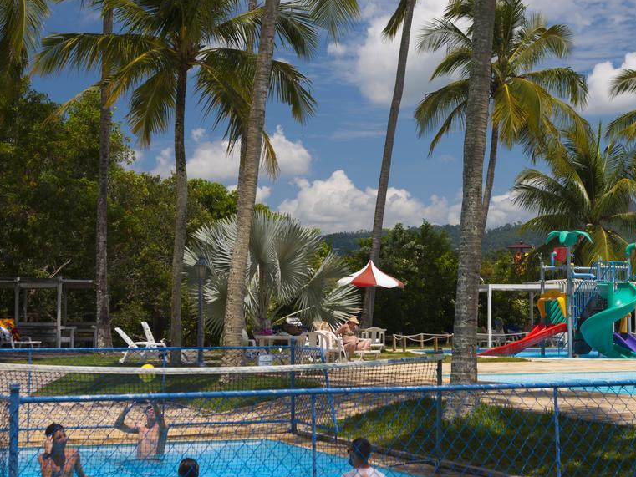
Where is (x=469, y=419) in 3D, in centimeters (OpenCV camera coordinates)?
(153, 184, 935)

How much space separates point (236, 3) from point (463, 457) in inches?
488

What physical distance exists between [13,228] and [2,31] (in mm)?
9483

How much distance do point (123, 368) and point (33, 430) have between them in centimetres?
141

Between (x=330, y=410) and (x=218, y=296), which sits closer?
(x=330, y=410)

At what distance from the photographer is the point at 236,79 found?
21.6 m

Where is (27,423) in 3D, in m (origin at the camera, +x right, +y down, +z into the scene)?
(-2.48, 1.58, 7.90)

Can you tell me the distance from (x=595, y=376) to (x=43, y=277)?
18925 millimetres

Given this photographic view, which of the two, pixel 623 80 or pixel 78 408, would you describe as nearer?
pixel 78 408

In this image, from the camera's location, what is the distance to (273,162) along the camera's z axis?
2476cm

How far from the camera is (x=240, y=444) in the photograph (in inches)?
399

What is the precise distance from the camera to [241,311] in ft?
54.0

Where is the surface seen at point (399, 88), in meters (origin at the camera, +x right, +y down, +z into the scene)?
(2.35, -4.37, 26.48)

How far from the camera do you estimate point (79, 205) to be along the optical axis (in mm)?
31396

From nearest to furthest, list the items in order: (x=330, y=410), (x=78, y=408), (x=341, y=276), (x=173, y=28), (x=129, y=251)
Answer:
(x=78, y=408) → (x=330, y=410) → (x=173, y=28) → (x=341, y=276) → (x=129, y=251)

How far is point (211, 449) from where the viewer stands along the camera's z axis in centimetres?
940

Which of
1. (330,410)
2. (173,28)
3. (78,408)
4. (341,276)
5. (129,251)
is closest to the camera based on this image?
(78,408)

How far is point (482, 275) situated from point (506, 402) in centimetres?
4648

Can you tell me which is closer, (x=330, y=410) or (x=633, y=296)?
(x=330, y=410)

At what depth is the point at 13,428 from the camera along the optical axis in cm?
493

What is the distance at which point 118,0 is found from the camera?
20.8 m

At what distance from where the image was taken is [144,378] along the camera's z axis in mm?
11866

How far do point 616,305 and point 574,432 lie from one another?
63.0ft
